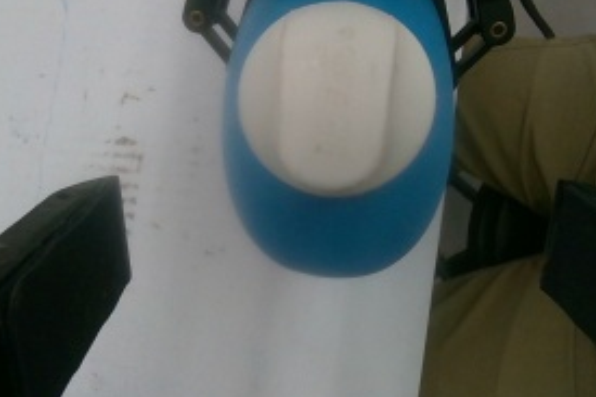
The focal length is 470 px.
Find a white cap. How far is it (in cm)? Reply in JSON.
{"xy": [339, 85], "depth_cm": 7.9}
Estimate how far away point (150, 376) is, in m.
0.34
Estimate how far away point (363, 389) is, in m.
0.34
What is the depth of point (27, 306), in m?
0.07
